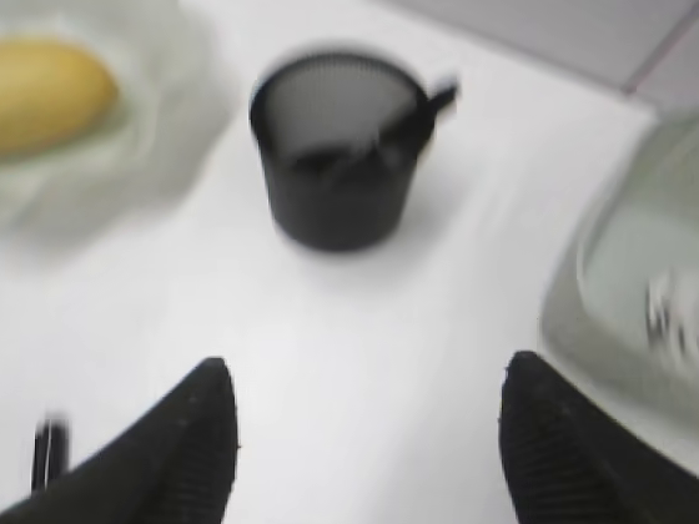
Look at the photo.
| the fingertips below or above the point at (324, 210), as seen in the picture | below |
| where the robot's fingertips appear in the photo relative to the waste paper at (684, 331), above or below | below |
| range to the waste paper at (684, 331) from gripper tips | 0.267 m |
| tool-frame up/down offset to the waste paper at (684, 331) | 0.090 m down |
